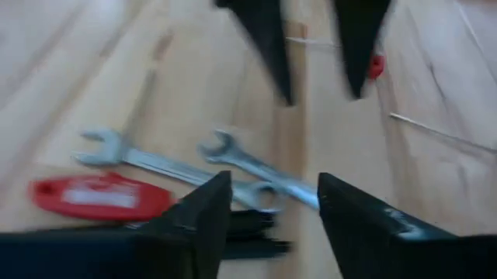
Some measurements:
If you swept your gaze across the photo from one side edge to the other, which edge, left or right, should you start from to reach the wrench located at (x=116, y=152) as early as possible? left
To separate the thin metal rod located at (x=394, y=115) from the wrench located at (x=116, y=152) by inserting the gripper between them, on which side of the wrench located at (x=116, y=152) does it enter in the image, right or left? right
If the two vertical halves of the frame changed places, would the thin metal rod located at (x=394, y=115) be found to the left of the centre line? yes
